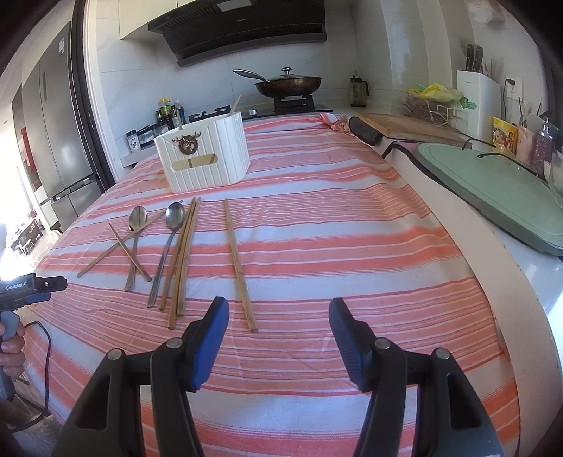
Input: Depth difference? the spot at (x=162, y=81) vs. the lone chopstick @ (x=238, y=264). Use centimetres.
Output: 77.3 centimetres
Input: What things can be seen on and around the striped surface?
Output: There are spoons, thin wooden sticks, a white slotted holder, a covered pan on a stove, a wooden board, a green lid-like object and a tall fridge.
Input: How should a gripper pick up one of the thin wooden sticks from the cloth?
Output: Close the jaws across its narrow width near the middle, then lift it straight up.
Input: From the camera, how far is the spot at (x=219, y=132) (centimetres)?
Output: 31.8 centimetres
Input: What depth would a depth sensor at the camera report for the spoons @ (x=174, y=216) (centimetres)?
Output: 29.2 centimetres
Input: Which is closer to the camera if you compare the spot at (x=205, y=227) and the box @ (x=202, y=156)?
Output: The spot at (x=205, y=227)
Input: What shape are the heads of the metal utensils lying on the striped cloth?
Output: Oval and rounded
